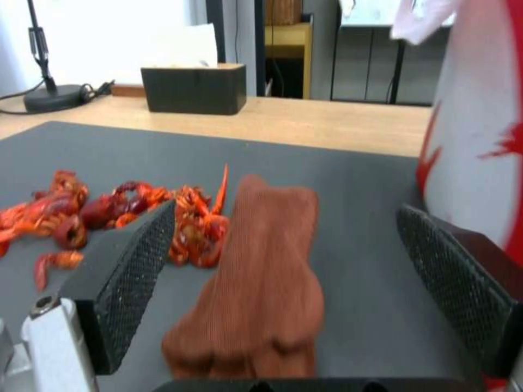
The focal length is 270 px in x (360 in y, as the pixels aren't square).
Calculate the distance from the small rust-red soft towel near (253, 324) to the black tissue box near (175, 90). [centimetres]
about 56.2 centimetres
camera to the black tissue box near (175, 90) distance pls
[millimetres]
about 616 millimetres
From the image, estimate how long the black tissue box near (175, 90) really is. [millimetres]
about 239 millimetres
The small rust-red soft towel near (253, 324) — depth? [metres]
about 0.147 metres
